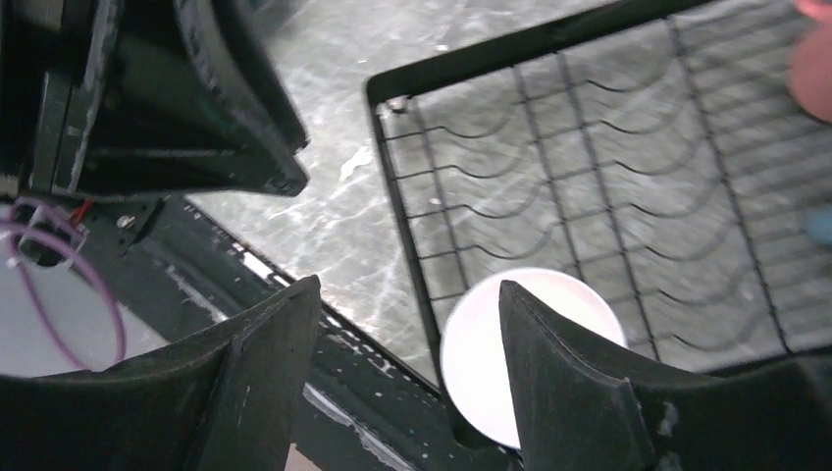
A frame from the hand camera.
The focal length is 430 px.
From the tips of the fingers, how far forward along the approach axis is the white bowl at (476, 352)?
Answer: 3.8 centimeters.
In which direction and by how much should the end effector translate sideways to align with the white bowl at (476, 352)?
Answer: Right: 4.0 centimeters.
